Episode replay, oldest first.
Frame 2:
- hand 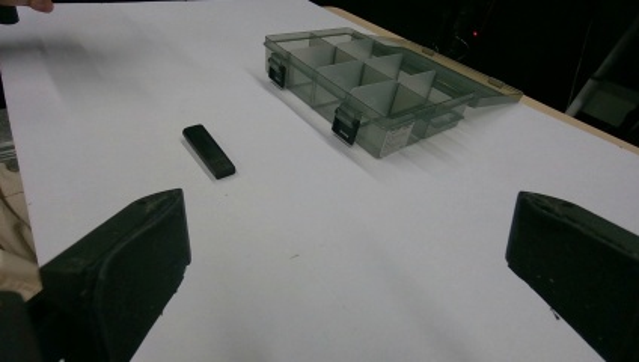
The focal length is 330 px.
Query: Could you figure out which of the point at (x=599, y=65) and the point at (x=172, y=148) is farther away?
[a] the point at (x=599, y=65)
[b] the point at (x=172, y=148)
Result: a
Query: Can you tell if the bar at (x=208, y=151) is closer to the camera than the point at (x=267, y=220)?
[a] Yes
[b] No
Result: b
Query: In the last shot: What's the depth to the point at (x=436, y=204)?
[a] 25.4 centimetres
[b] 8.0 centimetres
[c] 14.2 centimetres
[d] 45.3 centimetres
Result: a
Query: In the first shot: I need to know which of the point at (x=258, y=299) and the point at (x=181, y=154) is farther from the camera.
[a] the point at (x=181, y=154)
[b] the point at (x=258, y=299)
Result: a
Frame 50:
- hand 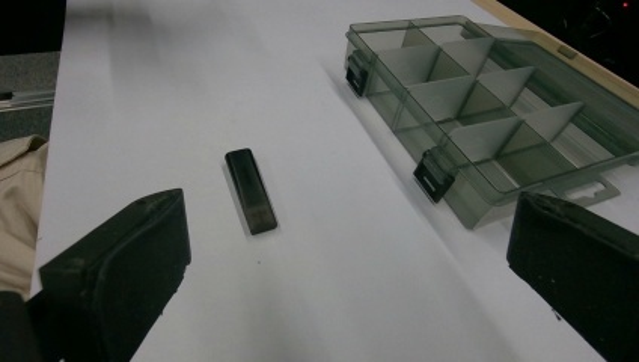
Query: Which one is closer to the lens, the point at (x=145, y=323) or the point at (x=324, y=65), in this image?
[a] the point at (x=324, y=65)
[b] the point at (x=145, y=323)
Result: b
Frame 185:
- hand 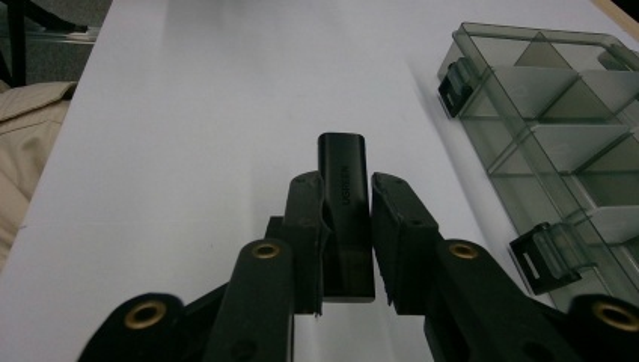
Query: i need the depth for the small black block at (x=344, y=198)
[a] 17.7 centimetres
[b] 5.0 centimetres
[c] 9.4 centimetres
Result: c
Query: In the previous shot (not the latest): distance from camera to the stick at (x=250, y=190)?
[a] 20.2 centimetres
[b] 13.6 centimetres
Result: a
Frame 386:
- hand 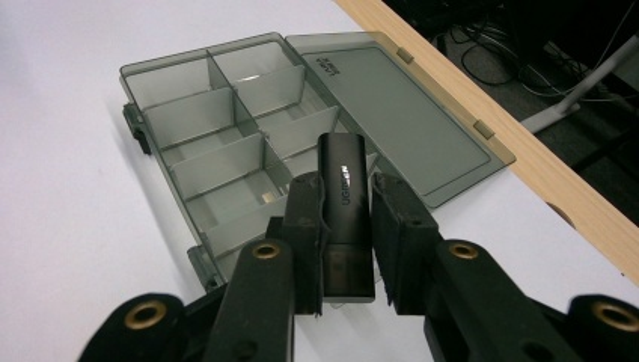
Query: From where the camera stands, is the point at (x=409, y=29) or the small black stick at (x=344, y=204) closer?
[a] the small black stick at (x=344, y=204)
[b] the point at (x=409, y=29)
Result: a
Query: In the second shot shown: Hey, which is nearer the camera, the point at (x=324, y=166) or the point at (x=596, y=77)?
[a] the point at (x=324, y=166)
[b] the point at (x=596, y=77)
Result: a
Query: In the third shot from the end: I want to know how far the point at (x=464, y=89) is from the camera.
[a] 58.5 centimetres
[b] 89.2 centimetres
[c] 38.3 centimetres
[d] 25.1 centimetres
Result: d
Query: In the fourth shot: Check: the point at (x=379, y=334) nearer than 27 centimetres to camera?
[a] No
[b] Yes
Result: b
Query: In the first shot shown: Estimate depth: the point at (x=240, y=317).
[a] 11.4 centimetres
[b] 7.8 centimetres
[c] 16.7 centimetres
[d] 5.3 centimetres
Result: c
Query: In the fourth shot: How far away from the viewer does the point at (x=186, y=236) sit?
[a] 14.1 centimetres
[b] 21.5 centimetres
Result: b
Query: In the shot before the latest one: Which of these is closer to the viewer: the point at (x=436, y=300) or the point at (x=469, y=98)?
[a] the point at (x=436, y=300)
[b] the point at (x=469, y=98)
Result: a
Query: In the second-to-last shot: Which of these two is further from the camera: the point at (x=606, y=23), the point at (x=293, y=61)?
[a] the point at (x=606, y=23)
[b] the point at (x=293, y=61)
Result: a
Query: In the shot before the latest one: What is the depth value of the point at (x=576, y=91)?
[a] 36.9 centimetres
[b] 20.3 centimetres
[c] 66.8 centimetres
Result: b
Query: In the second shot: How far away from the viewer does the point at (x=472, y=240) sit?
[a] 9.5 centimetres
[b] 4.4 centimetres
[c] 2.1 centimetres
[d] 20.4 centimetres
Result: d
